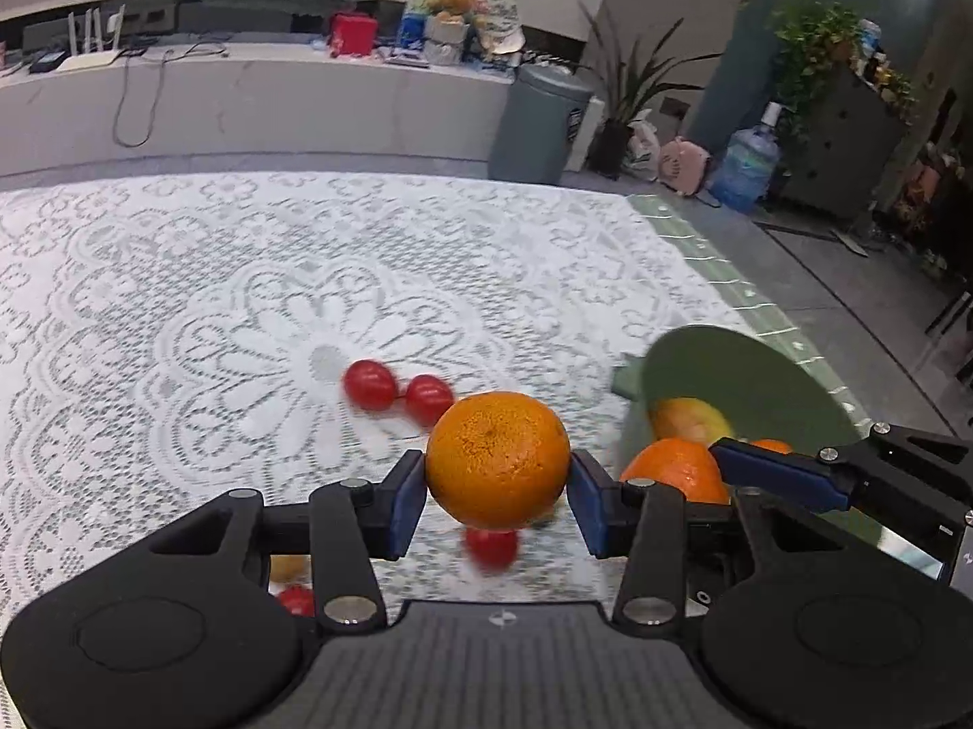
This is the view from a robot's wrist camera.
**If a person described the big yellow-green fruit at pixel x=694, y=420 as being to the left of the big round orange at pixel x=497, y=450 here, did they make an error?**
Yes

**Would the big round orange at pixel x=497, y=450 need a longer hook than the big yellow-green fruit at pixel x=694, y=420 to pull it in to the camera?**
No

**To set a sponge in the same half of the image as the big yellow-green fruit at pixel x=694, y=420, should the robot put it in the left or right half?**
Right

